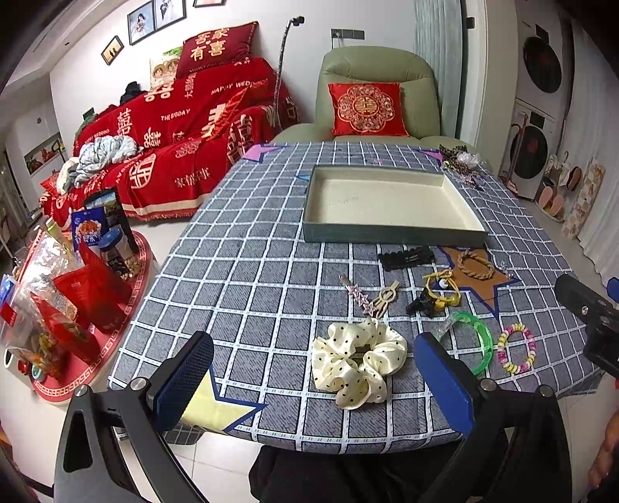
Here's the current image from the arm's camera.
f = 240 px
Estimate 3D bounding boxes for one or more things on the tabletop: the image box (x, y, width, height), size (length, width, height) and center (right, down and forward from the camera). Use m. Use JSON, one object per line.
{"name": "polka dot scrunchie", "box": [312, 318, 95, 92], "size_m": [0.092, 0.075, 0.053], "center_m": [0.048, 0.094, 0.187]}

